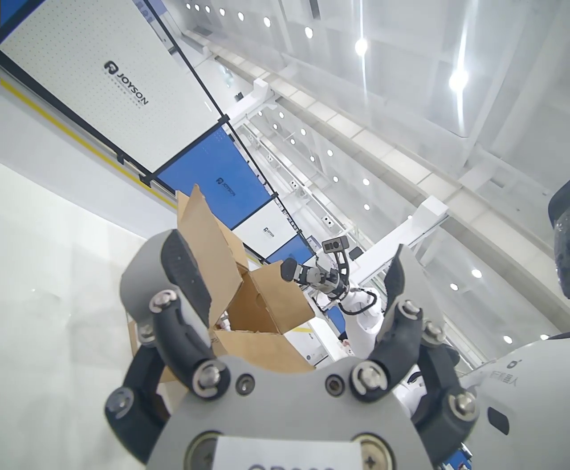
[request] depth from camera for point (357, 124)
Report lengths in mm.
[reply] 5778 mm.
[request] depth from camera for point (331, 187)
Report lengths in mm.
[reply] 7538 mm.
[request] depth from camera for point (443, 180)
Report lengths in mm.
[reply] 4515 mm.
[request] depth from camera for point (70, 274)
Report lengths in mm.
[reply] 351 mm.
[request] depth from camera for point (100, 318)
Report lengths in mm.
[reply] 351 mm.
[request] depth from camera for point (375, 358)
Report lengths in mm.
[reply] 65 mm.
